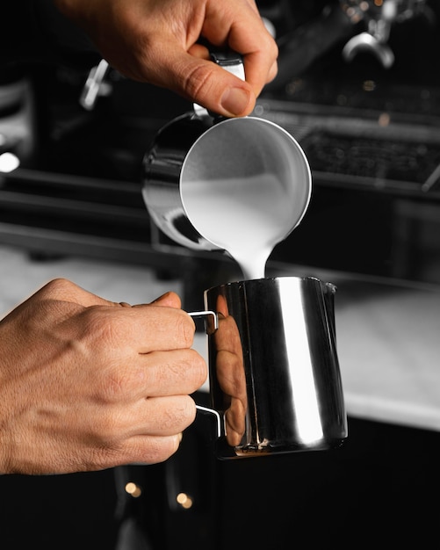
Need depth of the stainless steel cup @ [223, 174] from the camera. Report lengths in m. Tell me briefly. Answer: The stainless steel cup @ [223, 174] has a depth from the camera of 0.813 meters.
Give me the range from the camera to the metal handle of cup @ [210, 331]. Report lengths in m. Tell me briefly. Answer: The metal handle of cup @ [210, 331] lies at roughly 0.727 meters from the camera.
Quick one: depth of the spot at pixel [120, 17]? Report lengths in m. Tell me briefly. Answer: Along the camera's viewing axis, the spot at pixel [120, 17] is 0.885 meters out.
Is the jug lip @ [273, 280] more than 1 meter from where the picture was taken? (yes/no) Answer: no
